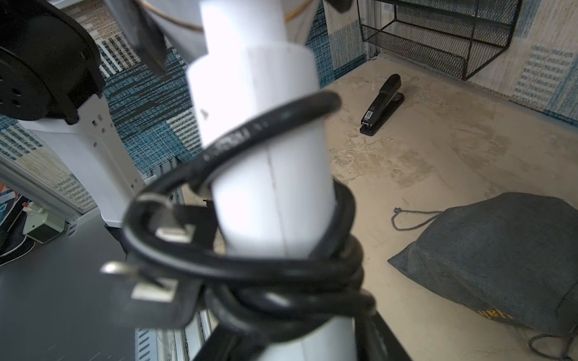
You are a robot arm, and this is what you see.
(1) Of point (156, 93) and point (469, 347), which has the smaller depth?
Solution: point (469, 347)
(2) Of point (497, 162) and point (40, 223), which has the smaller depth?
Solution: point (497, 162)
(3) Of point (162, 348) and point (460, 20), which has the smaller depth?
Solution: point (162, 348)
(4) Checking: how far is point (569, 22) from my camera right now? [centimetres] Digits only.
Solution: 38.9
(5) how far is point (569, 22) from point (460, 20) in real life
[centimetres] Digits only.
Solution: 19.1
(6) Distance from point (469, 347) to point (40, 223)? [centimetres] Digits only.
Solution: 92.6
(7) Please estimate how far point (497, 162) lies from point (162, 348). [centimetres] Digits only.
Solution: 66.1
